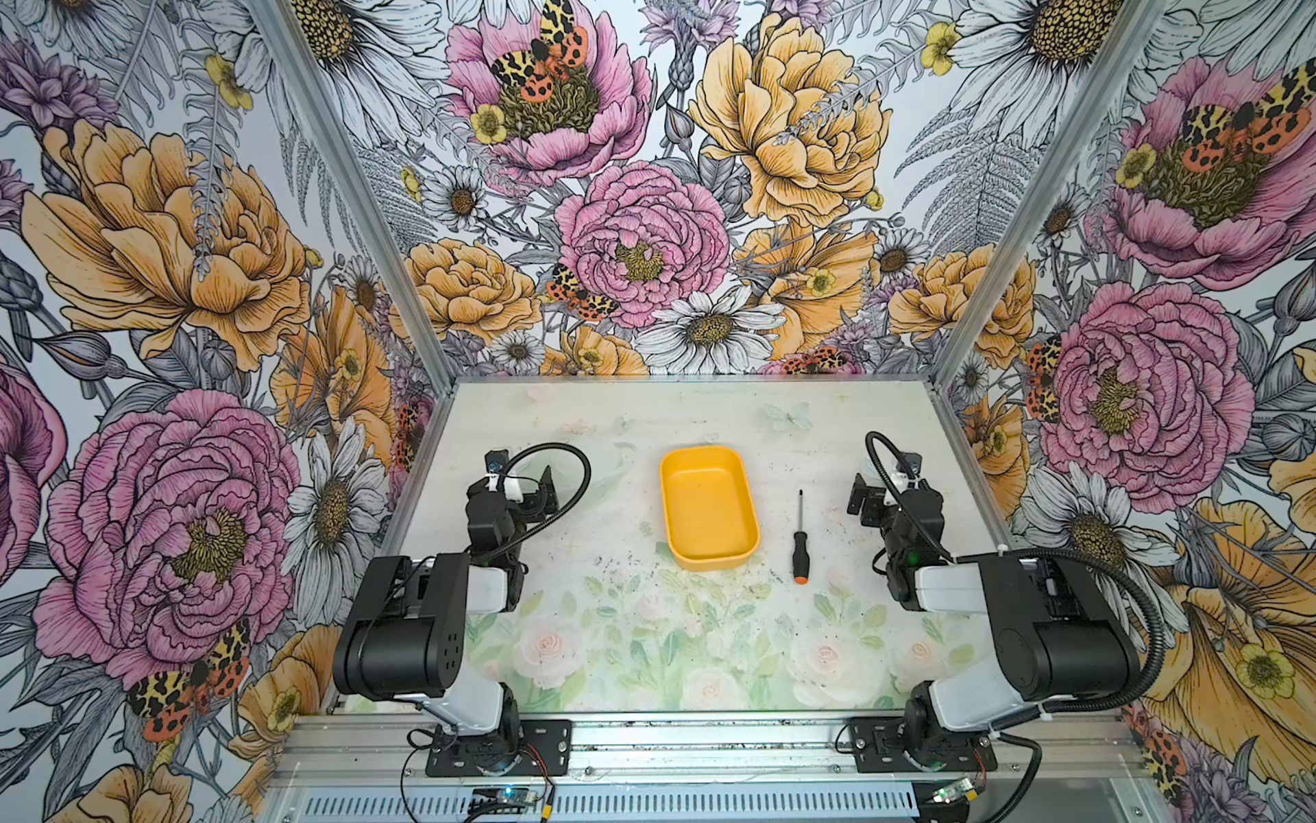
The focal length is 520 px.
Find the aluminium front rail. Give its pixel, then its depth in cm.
(1090, 744), 77.2 cm
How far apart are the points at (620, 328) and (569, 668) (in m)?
0.697
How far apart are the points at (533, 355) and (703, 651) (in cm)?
76.2
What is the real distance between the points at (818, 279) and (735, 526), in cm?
53.7
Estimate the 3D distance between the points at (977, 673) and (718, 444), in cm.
64.8
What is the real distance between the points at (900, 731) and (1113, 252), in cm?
78.8
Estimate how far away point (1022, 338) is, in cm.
99.6
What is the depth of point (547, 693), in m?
0.806
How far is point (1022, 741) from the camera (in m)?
0.632
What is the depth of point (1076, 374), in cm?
86.9
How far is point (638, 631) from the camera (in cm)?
86.8
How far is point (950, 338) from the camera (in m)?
1.195
